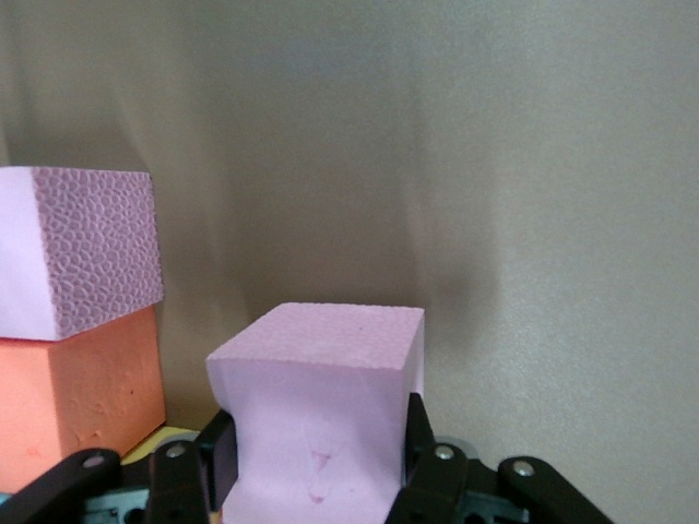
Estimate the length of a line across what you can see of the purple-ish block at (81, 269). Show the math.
True size ≈ 6.0 cm
Edge pixels: (81, 169), (81, 332)
Apparent size = 332 - 169 = 163 px
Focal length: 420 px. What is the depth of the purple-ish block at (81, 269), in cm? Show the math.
Depth = focal length × true size / apparent size = 420 × 6.0 / 163 = 15.5 cm
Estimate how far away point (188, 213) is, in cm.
19.1
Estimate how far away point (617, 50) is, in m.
0.147
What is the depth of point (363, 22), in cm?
16.2
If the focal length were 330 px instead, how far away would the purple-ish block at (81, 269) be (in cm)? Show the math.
Depth = focal length × true size / apparent size = 330 × 6.0 / 163 = 12.1 cm
